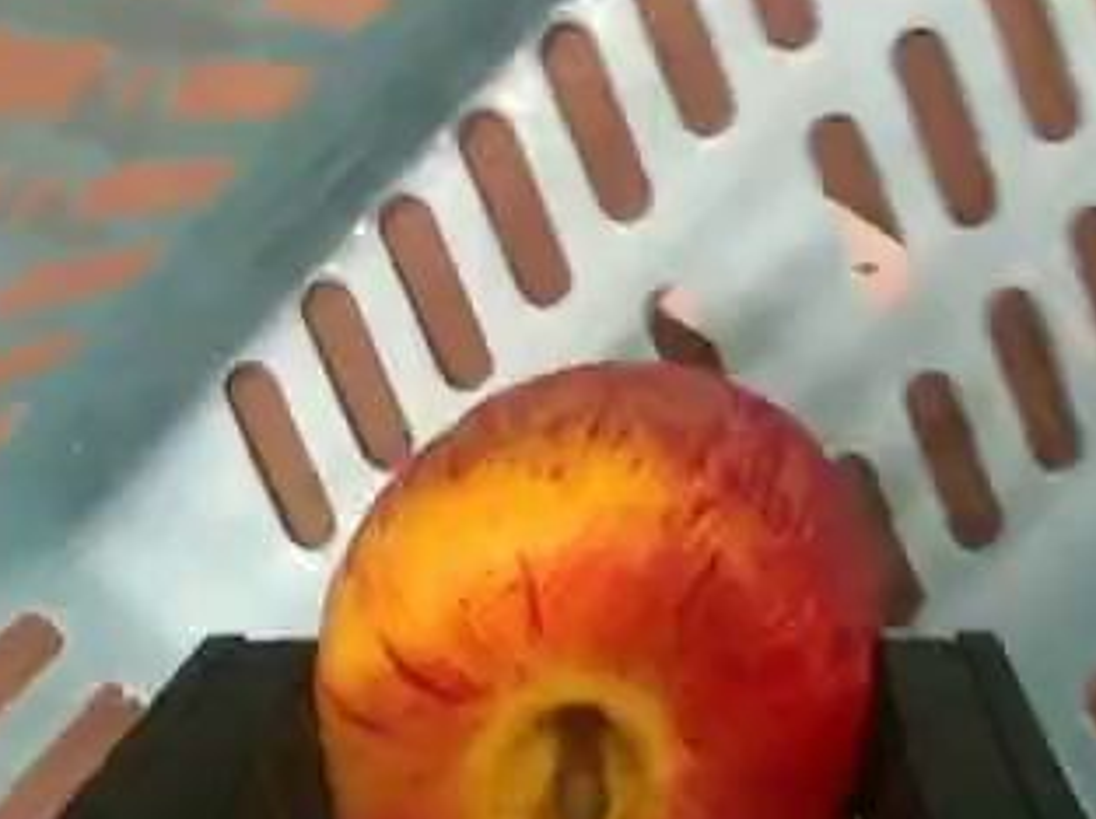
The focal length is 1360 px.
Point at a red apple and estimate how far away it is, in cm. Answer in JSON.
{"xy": [600, 687], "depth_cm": 11.9}
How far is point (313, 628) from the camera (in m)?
0.26
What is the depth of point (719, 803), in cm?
12.1
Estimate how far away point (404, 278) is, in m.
0.25
